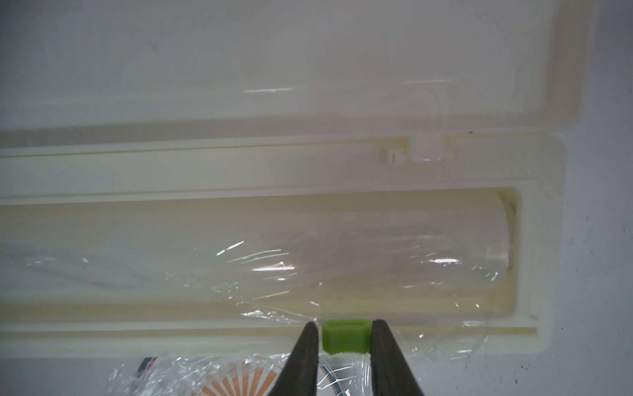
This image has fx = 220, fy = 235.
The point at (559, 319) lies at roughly 17 cm from the camera.
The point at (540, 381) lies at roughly 17 cm from the camera.
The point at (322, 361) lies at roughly 18 cm from the camera.
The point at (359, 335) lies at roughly 8 cm from the camera.
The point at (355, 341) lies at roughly 8 cm from the camera.
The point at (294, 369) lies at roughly 7 cm from the camera.
